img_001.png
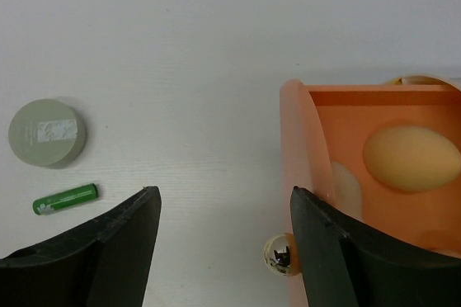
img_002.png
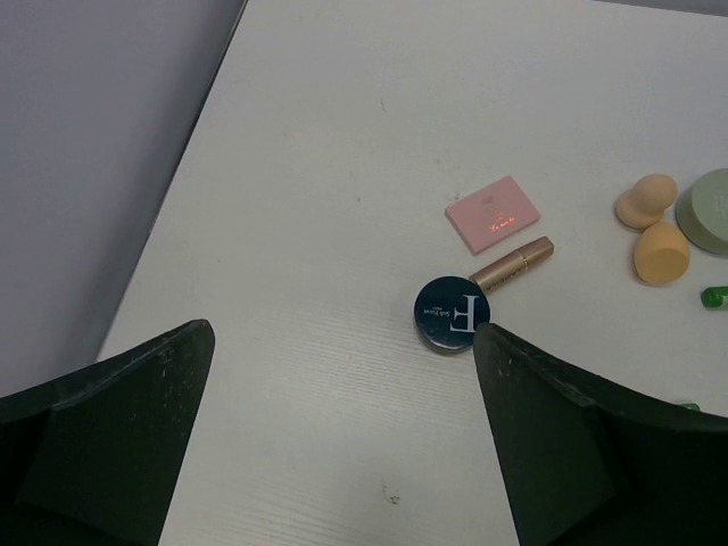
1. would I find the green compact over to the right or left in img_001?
left
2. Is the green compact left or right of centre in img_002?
right
